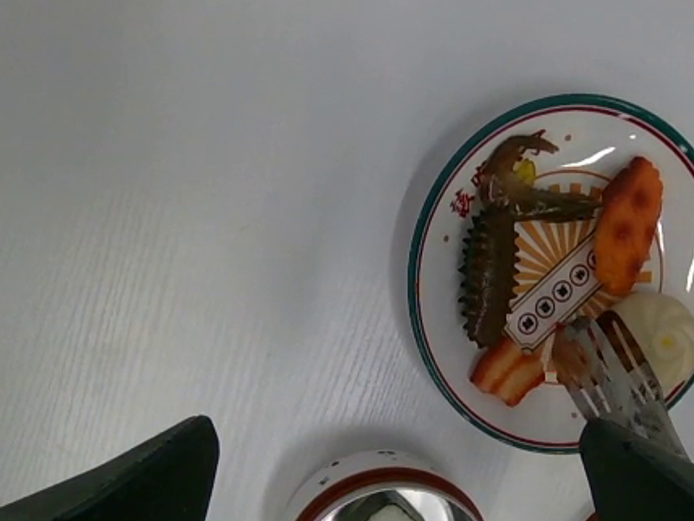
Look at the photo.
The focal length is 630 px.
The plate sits 33 centimeters from the camera.
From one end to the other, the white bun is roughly 5 centimeters.
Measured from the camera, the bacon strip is 35 centimeters away.
